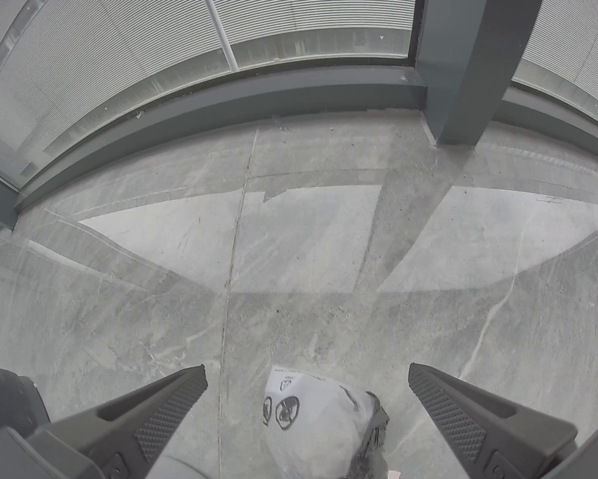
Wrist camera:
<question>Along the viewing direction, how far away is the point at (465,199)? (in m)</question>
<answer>0.350</answer>
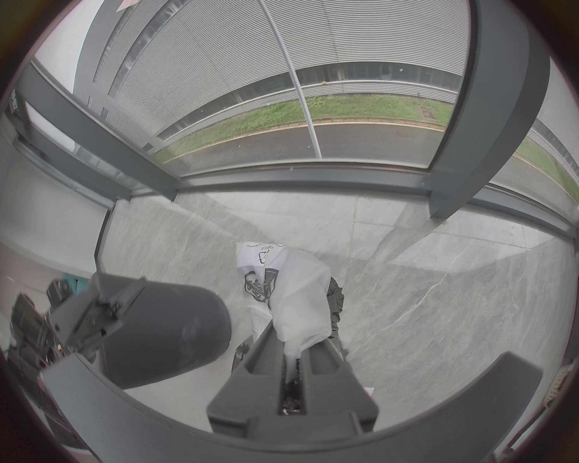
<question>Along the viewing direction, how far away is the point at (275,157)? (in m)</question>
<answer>0.559</answer>
